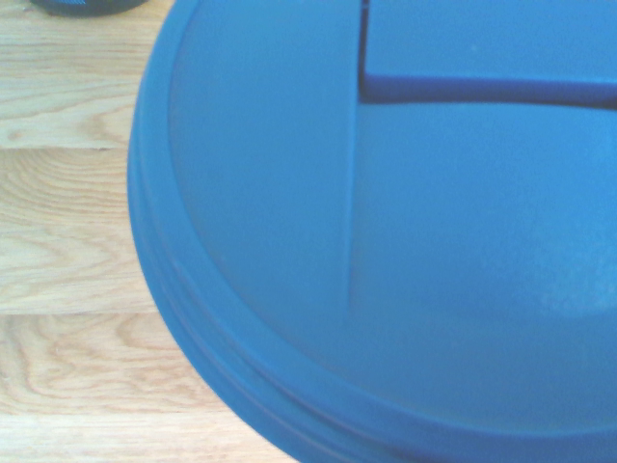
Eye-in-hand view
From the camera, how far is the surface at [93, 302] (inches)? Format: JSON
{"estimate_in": 13.1}

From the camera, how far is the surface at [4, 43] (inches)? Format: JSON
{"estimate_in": 16.2}

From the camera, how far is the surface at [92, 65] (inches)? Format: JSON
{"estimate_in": 15.9}

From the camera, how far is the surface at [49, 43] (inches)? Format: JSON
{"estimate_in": 16.2}

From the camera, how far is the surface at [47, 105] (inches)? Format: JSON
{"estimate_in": 15.3}

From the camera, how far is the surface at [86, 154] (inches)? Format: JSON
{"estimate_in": 14.7}

